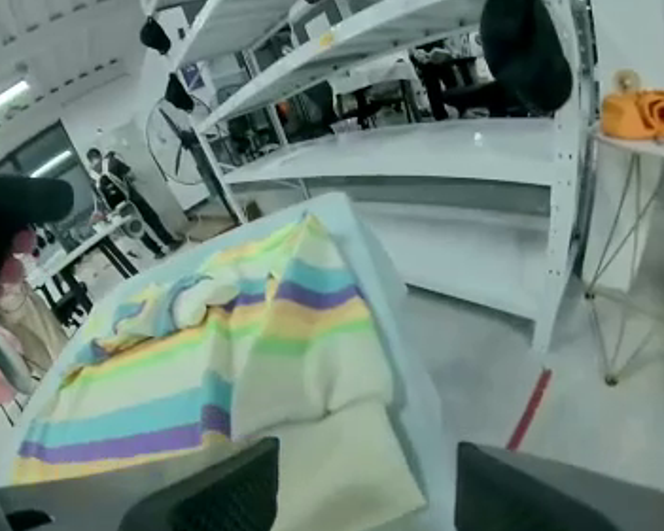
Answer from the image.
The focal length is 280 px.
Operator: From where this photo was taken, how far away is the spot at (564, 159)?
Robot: 468 mm or so.
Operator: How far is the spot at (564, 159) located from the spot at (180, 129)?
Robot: 2578 mm or so.
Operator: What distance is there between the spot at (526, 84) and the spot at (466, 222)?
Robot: I get 895 mm.
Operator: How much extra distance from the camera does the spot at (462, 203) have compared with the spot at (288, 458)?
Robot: That's about 1279 mm.
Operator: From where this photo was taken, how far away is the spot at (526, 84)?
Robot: I'd estimate 413 mm.
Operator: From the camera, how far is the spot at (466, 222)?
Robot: The spot at (466, 222) sits about 1253 mm away.
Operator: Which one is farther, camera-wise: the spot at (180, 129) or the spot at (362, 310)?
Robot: The spot at (180, 129) is further.
